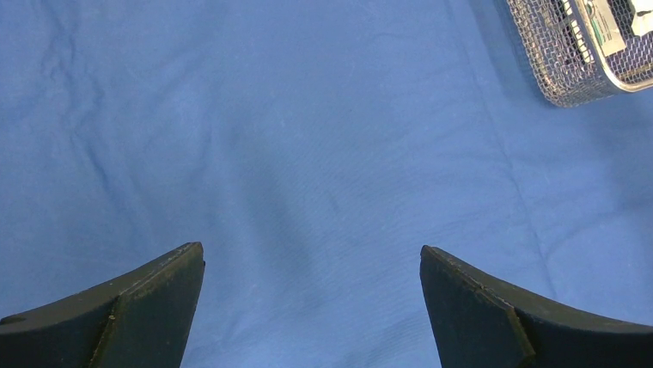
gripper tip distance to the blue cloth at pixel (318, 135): 16.2cm
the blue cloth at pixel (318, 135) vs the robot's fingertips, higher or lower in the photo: higher
